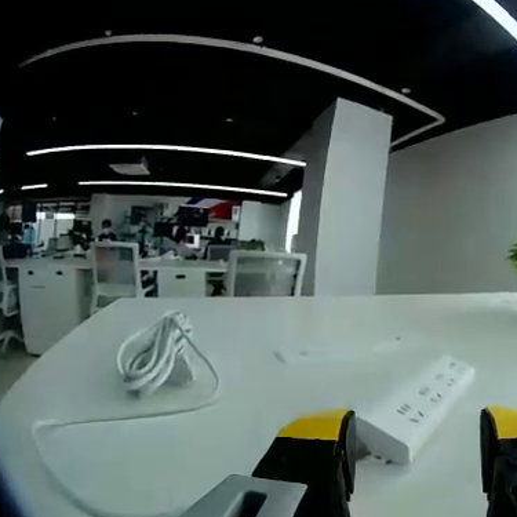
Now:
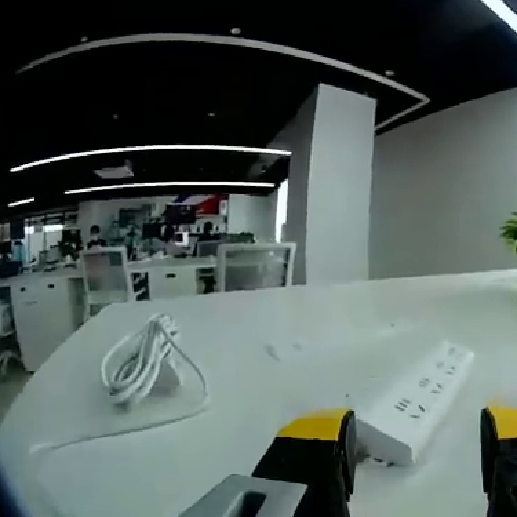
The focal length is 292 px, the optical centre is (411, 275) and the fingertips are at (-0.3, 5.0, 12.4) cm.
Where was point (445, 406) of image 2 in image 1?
[444, 413]
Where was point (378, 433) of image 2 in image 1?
[377, 431]
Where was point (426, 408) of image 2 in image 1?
[425, 414]
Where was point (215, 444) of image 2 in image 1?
[223, 436]
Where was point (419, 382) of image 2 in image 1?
[420, 391]
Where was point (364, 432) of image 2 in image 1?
[364, 430]
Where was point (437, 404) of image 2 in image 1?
[436, 411]
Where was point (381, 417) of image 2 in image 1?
[382, 418]
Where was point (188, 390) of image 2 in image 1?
[199, 384]
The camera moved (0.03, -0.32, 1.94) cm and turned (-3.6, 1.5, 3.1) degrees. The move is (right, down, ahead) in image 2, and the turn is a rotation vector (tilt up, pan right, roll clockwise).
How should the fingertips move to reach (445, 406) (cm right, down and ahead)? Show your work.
Same point in image 1: (444, 413)
Lens distortion: too large to triangulate
Depth by eye: about 24.4 cm
Right of the camera: about 3.2 cm
Down from the camera: about 11.8 cm
From the fingertips = (right, down, depth) - fingertips = (3.2, 11.8, 24.4) - (-0.3, 5.0, 12.4) = (3.5, 6.8, 12.0) cm
Between the fingers? no
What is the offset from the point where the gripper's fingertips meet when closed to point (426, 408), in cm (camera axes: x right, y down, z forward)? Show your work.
Same point in image 1: (425, 414)
Lens distortion: too large to triangulate
Depth by eye: about 22.1 cm
Right of the camera: about 1.3 cm
Down from the camera: about 10.9 cm
From the fingertips = (right, down, depth) - fingertips = (1.3, 10.9, 22.1) - (-0.3, 5.0, 12.4) = (1.6, 5.9, 9.7) cm
Between the fingers? no
